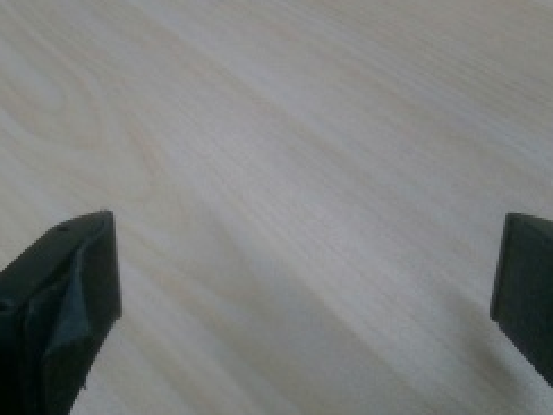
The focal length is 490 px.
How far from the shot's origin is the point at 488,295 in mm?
120

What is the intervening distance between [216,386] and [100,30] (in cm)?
13.7

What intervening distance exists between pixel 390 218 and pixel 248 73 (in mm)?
68

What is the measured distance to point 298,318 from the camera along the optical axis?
0.124m

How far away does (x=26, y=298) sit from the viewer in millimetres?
64

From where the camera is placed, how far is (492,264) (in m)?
0.123

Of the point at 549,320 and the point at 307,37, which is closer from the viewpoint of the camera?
the point at 549,320

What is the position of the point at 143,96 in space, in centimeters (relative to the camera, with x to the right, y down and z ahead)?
(-4.5, -3.7, 16.4)

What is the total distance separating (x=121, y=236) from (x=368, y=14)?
0.355ft

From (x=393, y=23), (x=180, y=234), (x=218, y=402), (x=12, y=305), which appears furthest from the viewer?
(x=393, y=23)

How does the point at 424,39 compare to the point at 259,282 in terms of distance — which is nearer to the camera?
the point at 259,282

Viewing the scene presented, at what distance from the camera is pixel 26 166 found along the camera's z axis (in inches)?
6.23

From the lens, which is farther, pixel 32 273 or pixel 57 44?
pixel 57 44

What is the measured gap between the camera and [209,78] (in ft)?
0.537

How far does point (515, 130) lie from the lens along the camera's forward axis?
0.139 meters

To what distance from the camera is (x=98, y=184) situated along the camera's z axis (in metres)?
0.151

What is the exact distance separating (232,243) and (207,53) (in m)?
0.073

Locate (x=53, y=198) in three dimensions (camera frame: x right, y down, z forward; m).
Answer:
(-0.070, -0.003, 0.151)

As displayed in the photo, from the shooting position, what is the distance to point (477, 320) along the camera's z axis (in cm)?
11.8

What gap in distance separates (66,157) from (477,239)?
0.125 m

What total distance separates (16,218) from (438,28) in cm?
14.6

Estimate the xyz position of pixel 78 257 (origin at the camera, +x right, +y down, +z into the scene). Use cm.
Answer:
(-3.2, 0.8, 7.7)

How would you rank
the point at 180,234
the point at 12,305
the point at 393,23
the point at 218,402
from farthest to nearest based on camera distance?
1. the point at 393,23
2. the point at 180,234
3. the point at 218,402
4. the point at 12,305
